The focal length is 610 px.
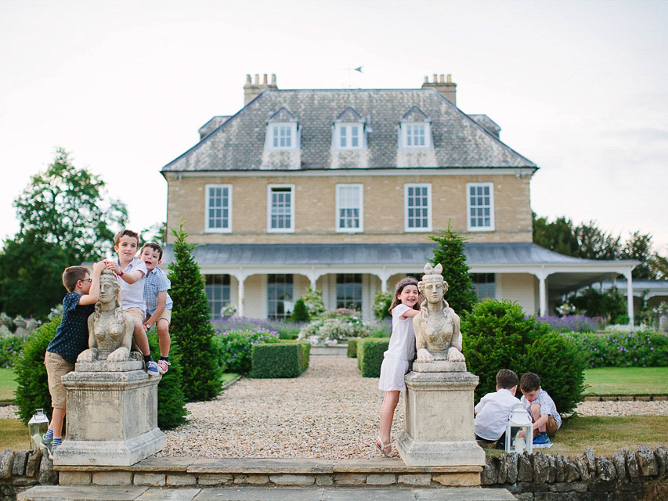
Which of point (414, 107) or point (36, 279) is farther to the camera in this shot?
point (36, 279)

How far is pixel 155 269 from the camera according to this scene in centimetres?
624

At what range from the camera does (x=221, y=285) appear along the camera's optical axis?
24653 mm

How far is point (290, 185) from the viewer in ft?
80.9

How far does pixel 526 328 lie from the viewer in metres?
7.22

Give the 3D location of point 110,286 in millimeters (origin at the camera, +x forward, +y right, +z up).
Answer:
(5100, -1869, -303)

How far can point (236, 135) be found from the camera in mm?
25575

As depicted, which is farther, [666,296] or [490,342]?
[666,296]

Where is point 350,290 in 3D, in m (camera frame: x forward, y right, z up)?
(24.69, 0.66, -1.63)

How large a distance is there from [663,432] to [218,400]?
20.1 ft

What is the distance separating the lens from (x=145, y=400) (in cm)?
557

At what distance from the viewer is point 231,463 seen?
5105 mm

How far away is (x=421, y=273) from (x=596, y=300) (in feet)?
23.6

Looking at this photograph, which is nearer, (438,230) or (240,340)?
(240,340)

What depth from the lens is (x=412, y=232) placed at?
24.4 meters

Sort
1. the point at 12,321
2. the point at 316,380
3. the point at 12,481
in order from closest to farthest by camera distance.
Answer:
1. the point at 12,481
2. the point at 316,380
3. the point at 12,321

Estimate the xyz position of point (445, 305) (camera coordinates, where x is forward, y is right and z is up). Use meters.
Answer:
(5.41, 0.99, -0.49)

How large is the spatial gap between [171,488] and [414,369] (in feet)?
7.28

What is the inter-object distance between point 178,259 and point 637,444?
6.75 metres

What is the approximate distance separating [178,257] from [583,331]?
14.0m

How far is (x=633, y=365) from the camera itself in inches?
554

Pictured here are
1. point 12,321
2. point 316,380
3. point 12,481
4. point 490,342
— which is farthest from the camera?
point 12,321

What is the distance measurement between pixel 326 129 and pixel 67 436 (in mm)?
21819
